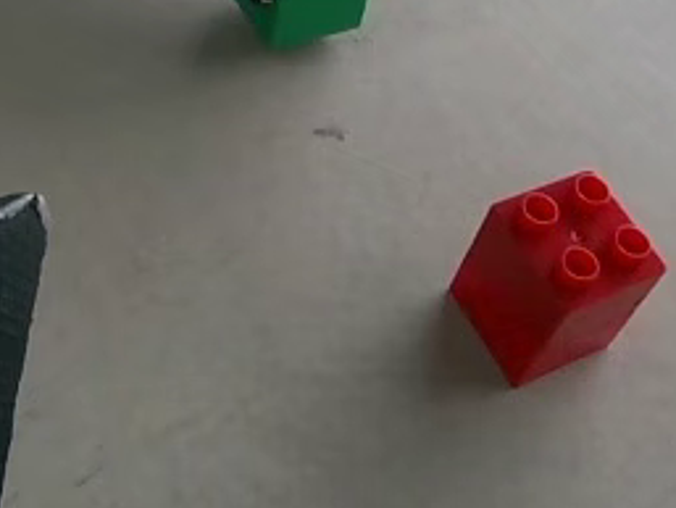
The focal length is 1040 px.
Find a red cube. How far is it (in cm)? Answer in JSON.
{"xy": [558, 267], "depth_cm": 22.2}
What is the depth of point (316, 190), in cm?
26.9
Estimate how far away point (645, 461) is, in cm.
23.3
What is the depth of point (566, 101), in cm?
31.2
